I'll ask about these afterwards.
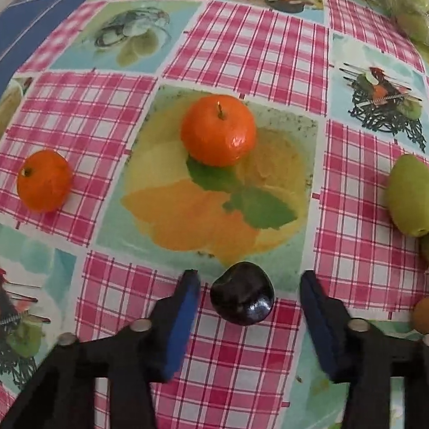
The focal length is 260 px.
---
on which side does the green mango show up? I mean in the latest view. Right
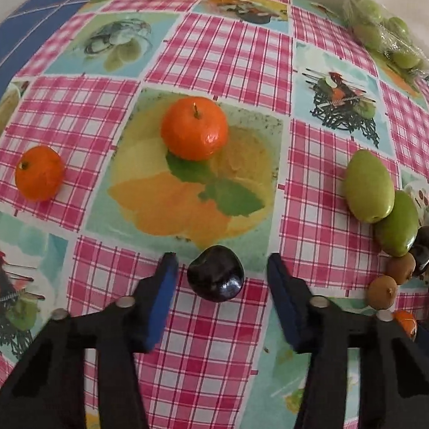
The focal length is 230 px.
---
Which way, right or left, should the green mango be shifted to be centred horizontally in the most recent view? Left
